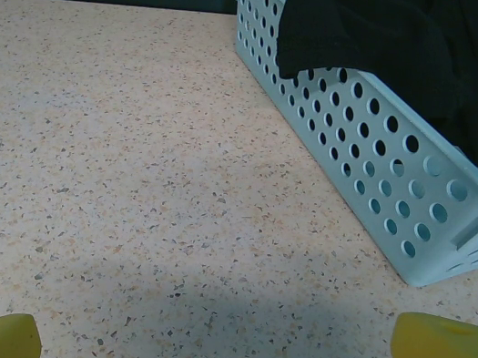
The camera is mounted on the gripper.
the basket located at (x=371, y=159) gripper-relative location = right: 3 inches, up: 0 inches, forward: 5 inches
